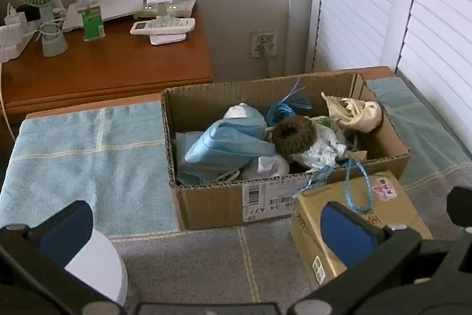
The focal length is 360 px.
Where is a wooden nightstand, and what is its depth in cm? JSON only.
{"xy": [115, 66], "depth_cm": 67.4}
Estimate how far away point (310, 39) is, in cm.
101.3
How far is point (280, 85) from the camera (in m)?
0.390
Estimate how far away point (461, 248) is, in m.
0.071
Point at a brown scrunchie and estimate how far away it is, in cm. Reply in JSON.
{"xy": [295, 136], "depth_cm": 32.8}
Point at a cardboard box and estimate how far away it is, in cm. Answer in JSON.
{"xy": [193, 107], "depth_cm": 39.4}
